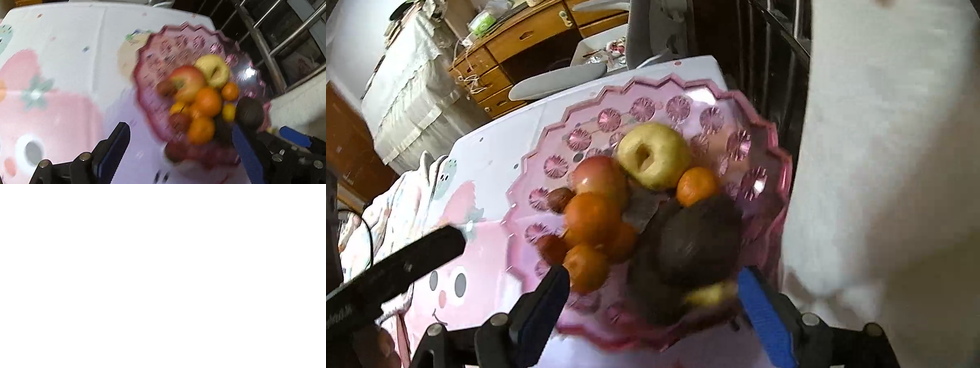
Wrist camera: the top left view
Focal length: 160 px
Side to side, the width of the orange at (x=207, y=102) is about 4 cm.
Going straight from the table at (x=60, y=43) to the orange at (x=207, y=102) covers 32 cm.
